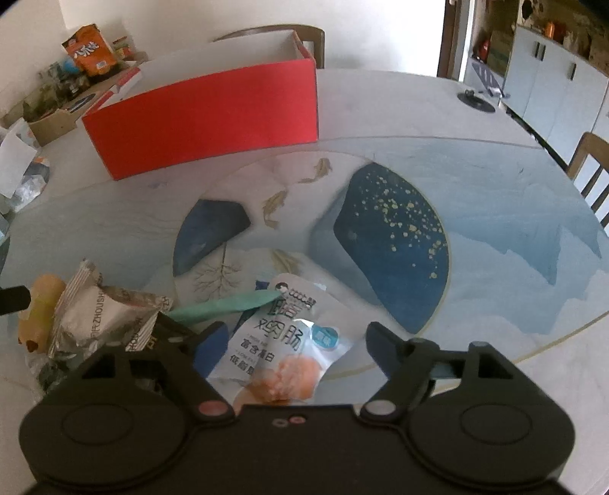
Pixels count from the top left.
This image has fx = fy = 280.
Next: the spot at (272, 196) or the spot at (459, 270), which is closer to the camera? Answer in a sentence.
Looking at the spot at (272, 196) and the spot at (459, 270), what sits nearer the lens is the spot at (459, 270).
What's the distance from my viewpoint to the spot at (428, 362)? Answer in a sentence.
From the lens, the spot at (428, 362) is about 7.5 cm away.
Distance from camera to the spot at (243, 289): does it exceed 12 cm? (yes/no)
yes
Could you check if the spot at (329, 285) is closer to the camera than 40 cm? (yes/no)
yes
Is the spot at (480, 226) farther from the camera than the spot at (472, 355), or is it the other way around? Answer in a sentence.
Between the spot at (480, 226) and the spot at (472, 355), the greater distance from the camera belongs to the spot at (480, 226).
